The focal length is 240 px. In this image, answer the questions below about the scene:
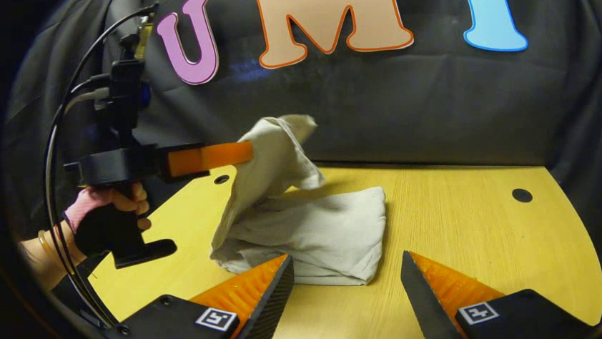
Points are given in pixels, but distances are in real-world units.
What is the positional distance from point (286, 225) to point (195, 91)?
50.6 cm

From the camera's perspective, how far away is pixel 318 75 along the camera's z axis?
1.592ft

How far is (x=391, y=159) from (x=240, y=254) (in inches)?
17.37

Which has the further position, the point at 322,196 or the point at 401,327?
the point at 322,196

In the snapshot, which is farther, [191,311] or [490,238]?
[490,238]

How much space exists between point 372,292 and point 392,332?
8.4 centimetres

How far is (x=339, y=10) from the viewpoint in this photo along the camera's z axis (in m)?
0.367

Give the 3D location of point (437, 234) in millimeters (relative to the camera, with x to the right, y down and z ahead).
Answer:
(245, 139, 352)

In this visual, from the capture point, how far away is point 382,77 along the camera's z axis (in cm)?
44.1

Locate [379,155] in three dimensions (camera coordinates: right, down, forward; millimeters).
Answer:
(201, -41, 568)

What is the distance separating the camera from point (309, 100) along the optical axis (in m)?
0.535

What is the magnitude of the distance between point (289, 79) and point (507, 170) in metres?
0.623

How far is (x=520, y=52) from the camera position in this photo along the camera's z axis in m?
0.254

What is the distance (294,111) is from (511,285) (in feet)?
2.061

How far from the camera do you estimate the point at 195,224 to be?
0.545 meters

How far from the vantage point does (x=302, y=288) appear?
1.094 ft

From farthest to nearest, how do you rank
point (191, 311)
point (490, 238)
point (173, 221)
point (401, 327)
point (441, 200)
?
point (173, 221) → point (441, 200) → point (490, 238) → point (401, 327) → point (191, 311)

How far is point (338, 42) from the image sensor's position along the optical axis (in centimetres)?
42.1

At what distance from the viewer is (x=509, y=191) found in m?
0.362

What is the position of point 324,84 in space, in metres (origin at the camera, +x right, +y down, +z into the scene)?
(0.049, -0.221, 0.496)

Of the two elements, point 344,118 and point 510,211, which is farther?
point 344,118

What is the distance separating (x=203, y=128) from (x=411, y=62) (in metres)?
0.633

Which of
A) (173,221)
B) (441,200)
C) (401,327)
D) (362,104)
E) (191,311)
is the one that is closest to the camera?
(191,311)
